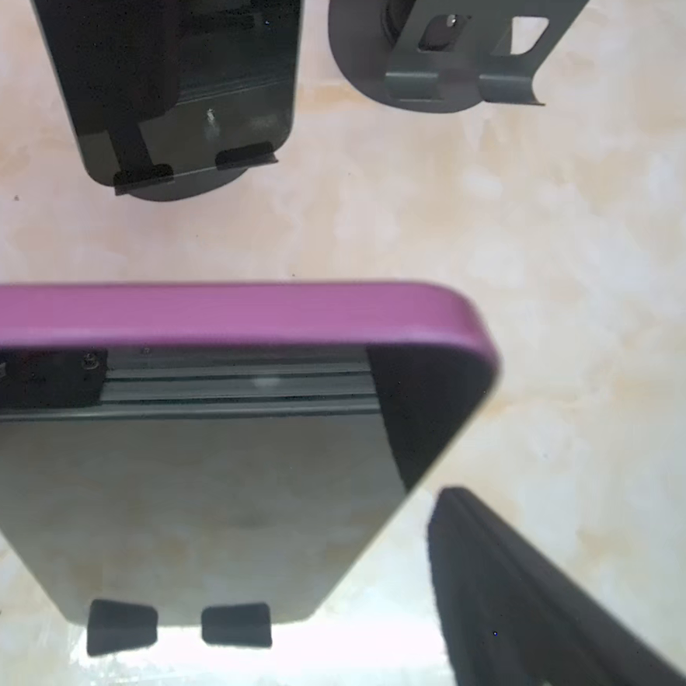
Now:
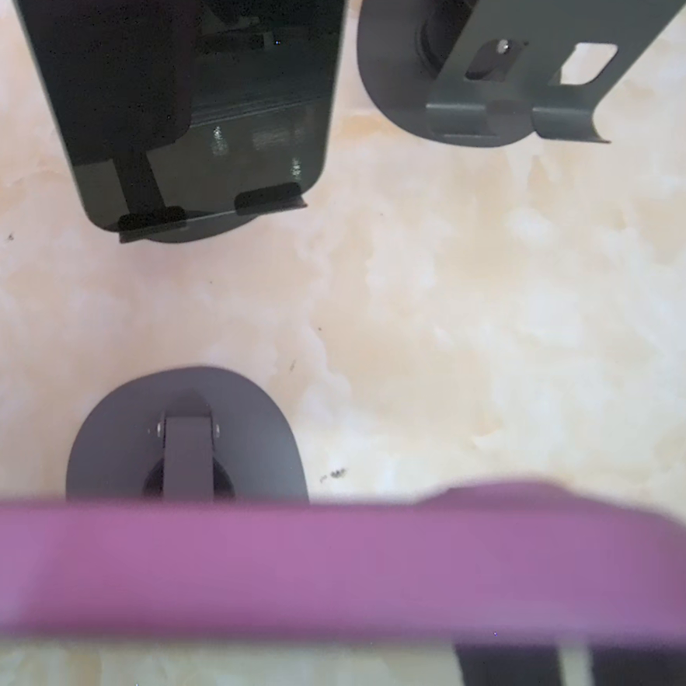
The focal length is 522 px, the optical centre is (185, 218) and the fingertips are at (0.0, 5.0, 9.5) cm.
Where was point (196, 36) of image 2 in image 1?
[184, 15]
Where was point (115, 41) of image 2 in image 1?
[112, 19]
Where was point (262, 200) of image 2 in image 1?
[240, 156]
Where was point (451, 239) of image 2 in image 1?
[411, 195]
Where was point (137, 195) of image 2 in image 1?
[128, 155]
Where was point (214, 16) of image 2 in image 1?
out of view
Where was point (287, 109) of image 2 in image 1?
[276, 85]
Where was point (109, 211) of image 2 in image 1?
[104, 169]
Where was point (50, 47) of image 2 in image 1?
[54, 22]
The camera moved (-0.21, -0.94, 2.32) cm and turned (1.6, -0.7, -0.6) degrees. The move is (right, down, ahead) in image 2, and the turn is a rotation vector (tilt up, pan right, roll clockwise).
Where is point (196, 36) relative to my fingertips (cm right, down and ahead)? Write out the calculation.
Same point in image 1: (184, 15)
Lens distortion: small
With the camera's turn undone = (184, 15) rotated by (-1.6, 0.7, 0.6) degrees = (192, 32)
Parallax in x = 192 − 196 = -4 px, too small to triangulate
Depth ≈ 11.5 cm
Right of the camera ≈ 0.3 cm
Down from the camera ≈ -3.7 cm
From the fingertips = (right, down, depth) − fingertips = (0.3, -3.7, 11.5) − (0.0, 5.0, 9.5) = (0.3, -8.7, 2.0) cm
Between the fingers? no
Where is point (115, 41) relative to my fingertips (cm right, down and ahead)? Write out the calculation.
Same point in image 1: (112, 19)
Lens distortion: small
With the camera's turn undone = (112, 19) rotated by (-1.6, 0.7, 0.6) degrees = (121, 35)
Parallax in x = 121 − 115 = 6 px, too small to triangulate
Depth ≈ 11.3 cm
Right of the camera ≈ -1.5 cm
Down from the camera ≈ -3.6 cm
From the fingertips = (right, down, depth) − fingertips = (-1.5, -3.6, 11.3) − (0.0, 5.0, 9.5) = (-1.5, -8.6, 1.8) cm
Between the fingers? no
